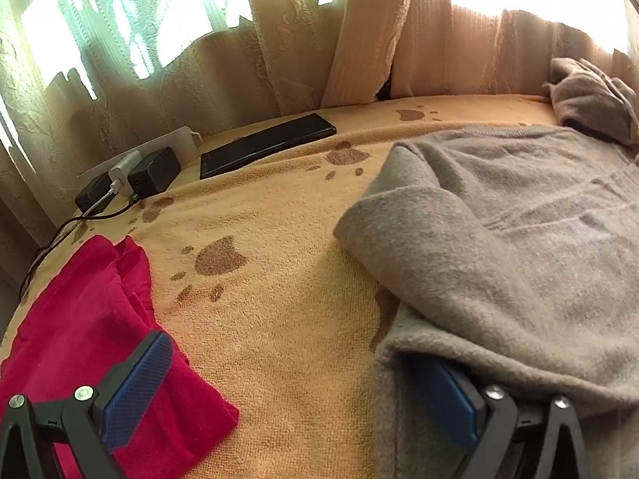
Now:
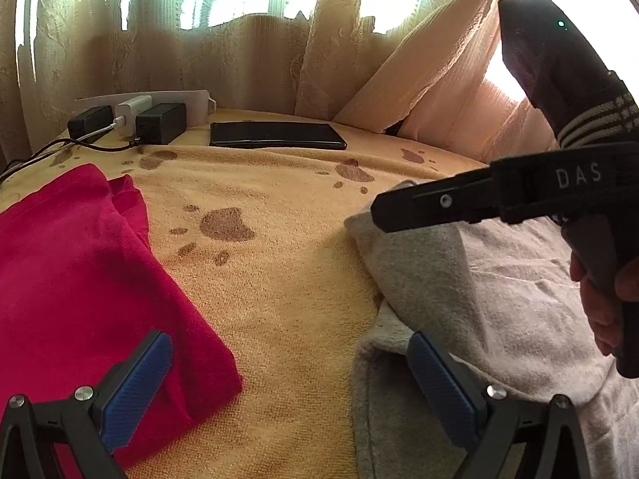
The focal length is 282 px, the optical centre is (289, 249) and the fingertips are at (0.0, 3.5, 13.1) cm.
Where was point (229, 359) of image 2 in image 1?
[216, 397]
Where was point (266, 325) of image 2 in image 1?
[260, 354]
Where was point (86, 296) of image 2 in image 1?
[100, 360]
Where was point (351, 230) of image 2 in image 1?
[344, 223]
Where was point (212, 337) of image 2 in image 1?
[196, 378]
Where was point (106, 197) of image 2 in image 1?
[110, 263]
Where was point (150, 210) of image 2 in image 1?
[153, 263]
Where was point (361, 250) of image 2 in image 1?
[353, 245]
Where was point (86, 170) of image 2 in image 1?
[94, 242]
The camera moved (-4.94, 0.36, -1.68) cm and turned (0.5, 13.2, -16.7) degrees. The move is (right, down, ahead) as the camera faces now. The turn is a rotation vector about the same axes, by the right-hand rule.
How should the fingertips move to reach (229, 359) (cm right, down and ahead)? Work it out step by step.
Same point in image 1: (216, 397)
Lens distortion: too large to triangulate
Estimated depth ≈ 11.4 cm
Right of the camera ≈ -2.6 cm
Down from the camera ≈ 4.8 cm
From the fingertips = (right, down, depth) - fingertips = (-2.6, 4.8, 11.4) - (0.0, 3.5, 13.1) = (-2.6, 1.3, -1.7) cm
Is that point where the fingertips would close? maybe
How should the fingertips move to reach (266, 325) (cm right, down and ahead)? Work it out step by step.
Same point in image 1: (260, 354)
Lens distortion: small
With the camera's turn undone = (260, 354) rotated by (-0.5, -13.2, 16.7) degrees = (160, 340)
Shift in x = 160 - 266 = -106 px
Pixels from centre = 160 - 289 = -129 px
Depth = (focal length · move right - pixels from centre · move ahead) / shift = (282 · (-4.94) - (-129) · (-1.68)) / (-106) = (-1393.08 - 216.72) / (-106) = -1609.8 / (-106) = 15.2 cm
Right of the camera = (x - centre x) · depth / focal length = (266 - 289) · 15.2 / 282 = -1.2 cm
Down from the camera = (y - centre y) · depth / focal length = (325 - 249) · 15.2 / 282 = 4.1 cm
From the fingertips = (right, down, depth) - fingertips = (-1.2, 4.1, 15.2) - (0.0, 3.5, 13.1) = (-1.2, 0.6, 2.1) cm
Is that point where the fingertips would close? no
